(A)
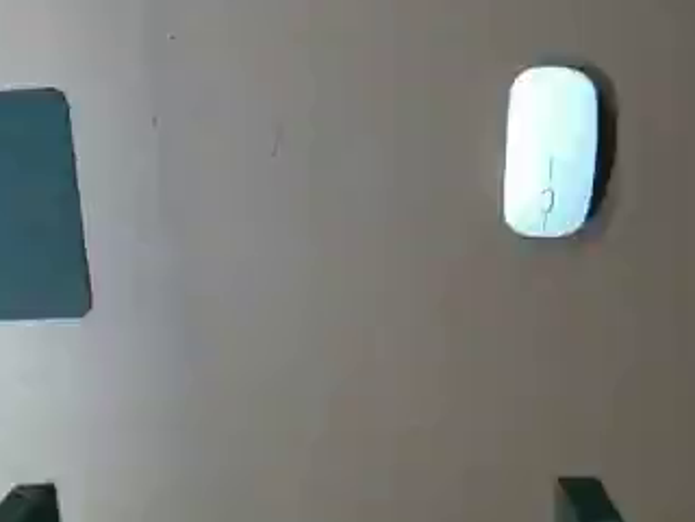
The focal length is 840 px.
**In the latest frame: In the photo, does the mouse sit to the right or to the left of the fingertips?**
right

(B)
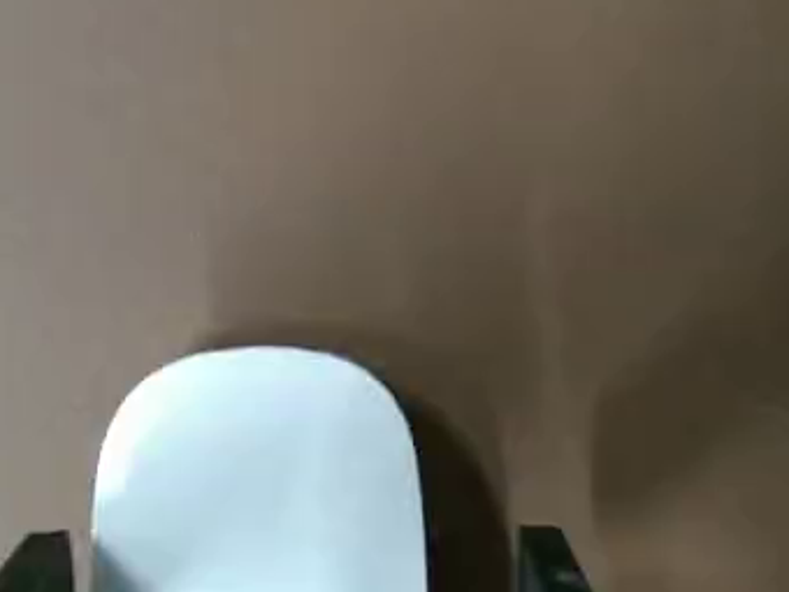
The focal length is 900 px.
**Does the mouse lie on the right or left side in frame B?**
left

